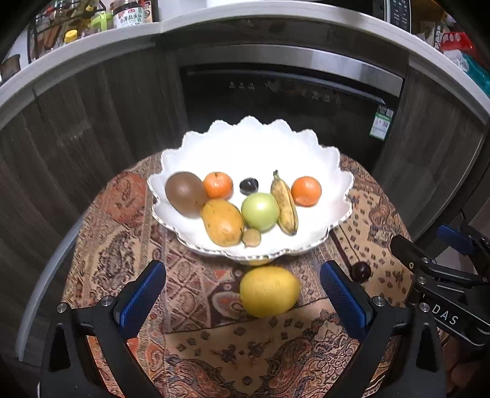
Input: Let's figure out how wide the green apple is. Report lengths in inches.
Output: 1.7
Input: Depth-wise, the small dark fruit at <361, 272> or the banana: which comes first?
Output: small dark fruit
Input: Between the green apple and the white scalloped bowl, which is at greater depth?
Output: white scalloped bowl
